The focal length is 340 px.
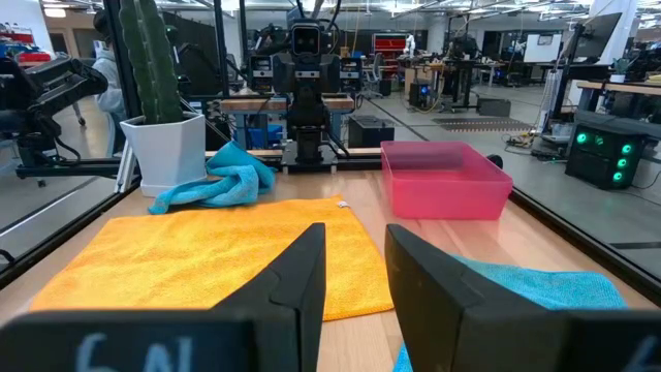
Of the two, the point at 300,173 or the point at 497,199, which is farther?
the point at 300,173

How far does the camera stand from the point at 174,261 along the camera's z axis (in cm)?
42.1

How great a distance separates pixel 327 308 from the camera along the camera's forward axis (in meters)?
0.34

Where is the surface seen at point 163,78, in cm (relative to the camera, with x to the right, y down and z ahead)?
(-29.0, -19.0, 58.4)

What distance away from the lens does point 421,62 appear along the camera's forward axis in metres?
4.63

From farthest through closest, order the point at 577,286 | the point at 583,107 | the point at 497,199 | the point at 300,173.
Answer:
the point at 583,107
the point at 300,173
the point at 497,199
the point at 577,286

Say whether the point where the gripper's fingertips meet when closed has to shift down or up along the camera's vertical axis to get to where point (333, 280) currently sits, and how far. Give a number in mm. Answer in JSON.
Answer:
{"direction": "down", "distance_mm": 87}

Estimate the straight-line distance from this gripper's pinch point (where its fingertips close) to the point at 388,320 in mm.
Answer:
248

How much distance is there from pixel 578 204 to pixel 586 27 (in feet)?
4.79

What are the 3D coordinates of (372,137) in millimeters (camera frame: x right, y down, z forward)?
(281, -338, 2304)

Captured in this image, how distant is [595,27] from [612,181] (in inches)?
49.94

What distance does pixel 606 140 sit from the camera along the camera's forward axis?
2.81 meters

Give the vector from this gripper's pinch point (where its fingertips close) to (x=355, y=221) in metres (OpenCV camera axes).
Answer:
(0.027, 0.033, 0.409)

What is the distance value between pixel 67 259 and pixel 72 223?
0.353ft

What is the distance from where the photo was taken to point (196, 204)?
0.57 meters

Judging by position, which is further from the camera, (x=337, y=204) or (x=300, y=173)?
(x=300, y=173)

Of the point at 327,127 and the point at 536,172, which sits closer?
the point at 327,127

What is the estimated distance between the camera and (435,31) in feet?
15.18

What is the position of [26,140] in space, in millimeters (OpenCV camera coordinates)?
(-621, -97, 683)

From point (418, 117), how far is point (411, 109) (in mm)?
492

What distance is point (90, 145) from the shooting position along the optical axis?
295.9cm

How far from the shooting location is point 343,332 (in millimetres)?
313

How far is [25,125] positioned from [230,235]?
0.53 m

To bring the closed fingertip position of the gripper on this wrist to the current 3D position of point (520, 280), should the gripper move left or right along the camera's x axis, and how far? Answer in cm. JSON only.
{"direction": "right", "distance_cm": 19.7}

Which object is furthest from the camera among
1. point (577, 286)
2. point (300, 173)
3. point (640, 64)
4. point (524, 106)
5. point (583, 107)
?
point (524, 106)

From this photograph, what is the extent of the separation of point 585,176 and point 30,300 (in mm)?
3718

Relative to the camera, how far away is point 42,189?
2.64 meters
